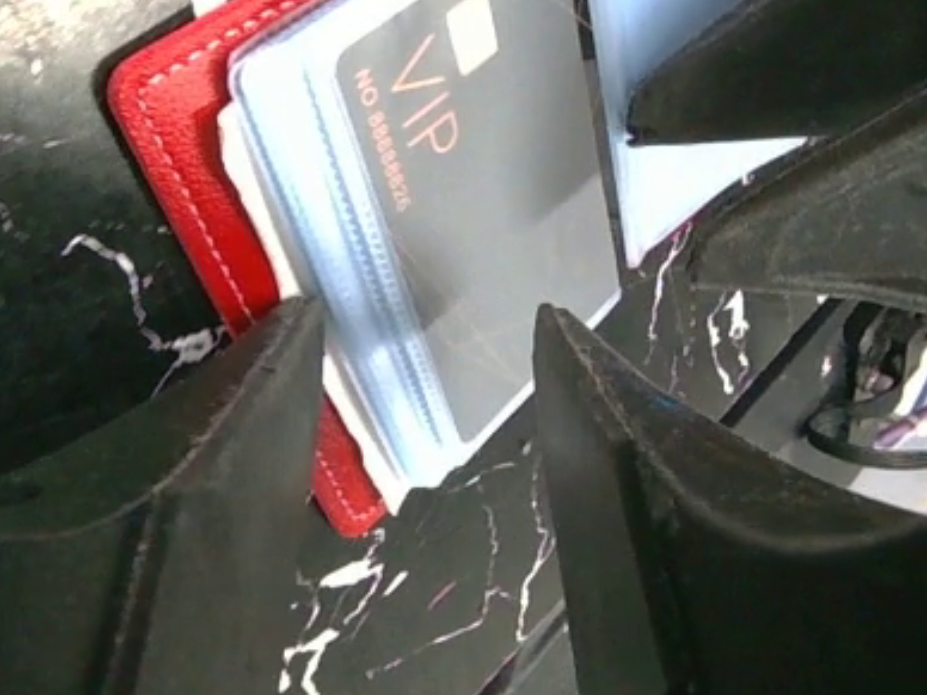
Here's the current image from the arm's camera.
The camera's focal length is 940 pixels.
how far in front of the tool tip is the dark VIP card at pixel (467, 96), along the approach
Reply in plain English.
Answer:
The dark VIP card at pixel (467, 96) is 2.8 cm ahead.
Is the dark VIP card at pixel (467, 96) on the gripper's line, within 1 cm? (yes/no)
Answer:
no
